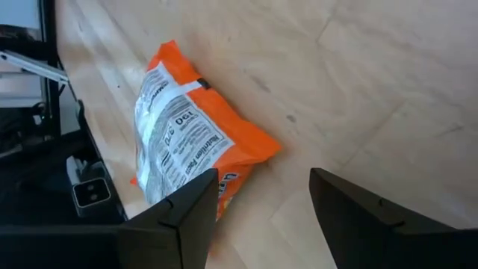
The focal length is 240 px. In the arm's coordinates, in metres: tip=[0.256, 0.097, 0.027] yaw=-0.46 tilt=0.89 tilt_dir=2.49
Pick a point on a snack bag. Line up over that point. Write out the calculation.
Snack bag: pixel (195, 137)
Where the gripper would land: (295, 166)
Gap right in the image ≈ -0.041 m
Gap up in the image ≈ 0.012 m
Image right, in the arm's axes = (cos(yaw), sin(yaw)) = (cos(-0.46), sin(-0.46)) = (0.896, -0.444)
Image up, in the arm's axes = (-sin(yaw), cos(yaw)) = (0.444, 0.896)
Move = gap right × image right + gap up × image up = -0.041 × (0.896, -0.444) + 0.012 × (0.444, 0.896) = (-0.031, 0.029) m
Goal = tip + move = (0.256, 0.097) + (-0.031, 0.029) = (0.225, 0.126) m
Distance to move = √((-0.031)² + 0.029²) = 0.042 m
Already lined up (within 0.02 m)? 0.042 ≥ 0.02, so no
